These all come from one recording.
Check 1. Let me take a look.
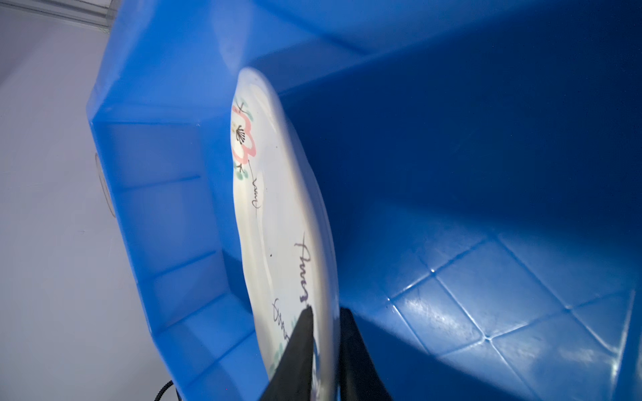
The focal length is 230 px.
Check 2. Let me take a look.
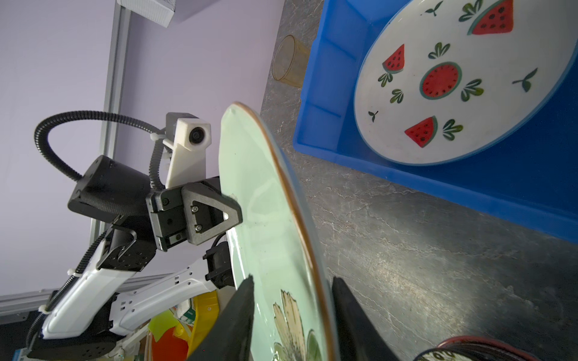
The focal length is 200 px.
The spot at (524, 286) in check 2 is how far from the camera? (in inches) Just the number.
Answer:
7.3
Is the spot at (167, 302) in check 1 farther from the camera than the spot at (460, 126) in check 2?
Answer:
yes
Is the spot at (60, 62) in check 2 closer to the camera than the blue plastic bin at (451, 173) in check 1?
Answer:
no
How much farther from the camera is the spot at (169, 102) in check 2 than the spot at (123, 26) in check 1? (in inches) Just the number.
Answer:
20.3
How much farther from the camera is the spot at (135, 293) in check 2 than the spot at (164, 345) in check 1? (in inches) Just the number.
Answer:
7.0
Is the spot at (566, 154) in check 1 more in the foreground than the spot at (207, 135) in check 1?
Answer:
yes
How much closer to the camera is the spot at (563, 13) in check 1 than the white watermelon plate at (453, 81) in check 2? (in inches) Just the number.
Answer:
5.7
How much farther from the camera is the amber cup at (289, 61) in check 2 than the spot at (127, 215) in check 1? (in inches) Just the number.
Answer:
6.3
